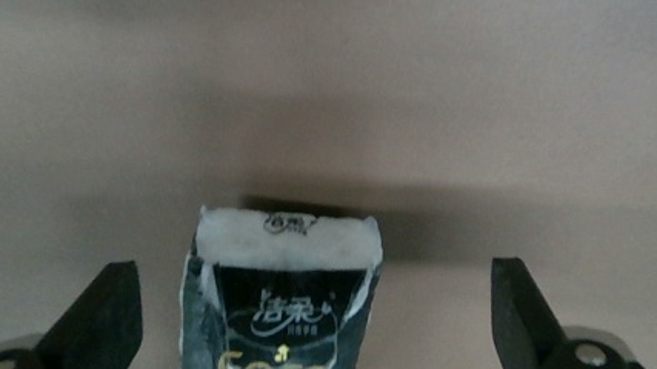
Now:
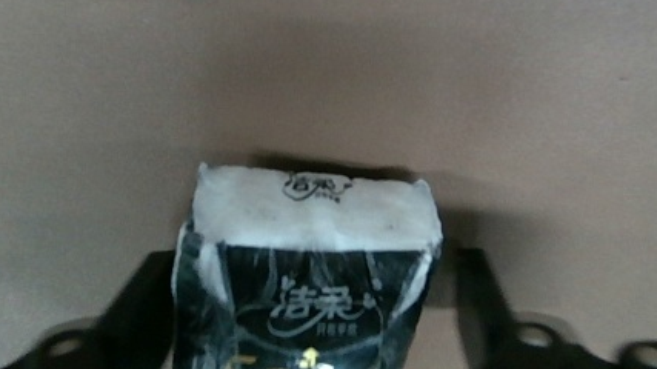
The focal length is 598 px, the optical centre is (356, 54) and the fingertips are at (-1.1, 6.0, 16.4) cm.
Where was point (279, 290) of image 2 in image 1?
[259, 300]
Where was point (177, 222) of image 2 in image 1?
[181, 252]
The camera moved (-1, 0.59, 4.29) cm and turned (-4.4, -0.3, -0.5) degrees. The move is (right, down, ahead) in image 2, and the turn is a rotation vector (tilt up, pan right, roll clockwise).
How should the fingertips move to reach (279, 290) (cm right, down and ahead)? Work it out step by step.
Same point in image 1: (259, 300)
Lens distortion: small
Without the rotation = (259, 300) rotated by (4.4, 0.3, 0.5) degrees = (263, 247)
Parallax in y = 247 - 290 = -43 px
Pixels from centre = 247 - 54 = 193 px
Depth = (focal length × move down - pixels from centre × move ahead) / parallax = (598 × 0.59 - 193 × 4.29) / (-43) = (352.82 - 827.97) / (-43) = -475.15 / (-43) = 11.0 cm
Right of the camera = (x - centre x) × depth / focal length = (279 - 356) × 11.0 / 598 = -1.4 cm
Down from the camera = (y - centre y) × depth / focal length = (290 - 54) × 11.0 / 598 = 4.3 cm
Offset = (right, down, depth) - fingertips = (-1.4, 4.3, 11.0) - (-1.1, 6.0, 16.4) = (-0.3, -1.7, -5.4) cm
Between the fingers? no
